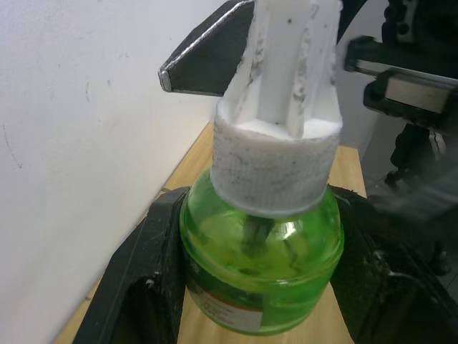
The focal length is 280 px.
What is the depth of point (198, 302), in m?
0.073
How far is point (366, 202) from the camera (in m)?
0.075
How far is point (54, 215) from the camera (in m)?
0.239
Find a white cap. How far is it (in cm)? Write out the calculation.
Pixel: (279, 120)
Edge pixels: (219, 102), (339, 111)
Size in the image = sqrt((339 - 219)^2 + (111 - 102)^2) = 120 px
Actual size ≈ 2.4 cm
Distance from the camera = focal length * actual size / size in the image = 280 * 2.4 / 120 = 5.6 cm
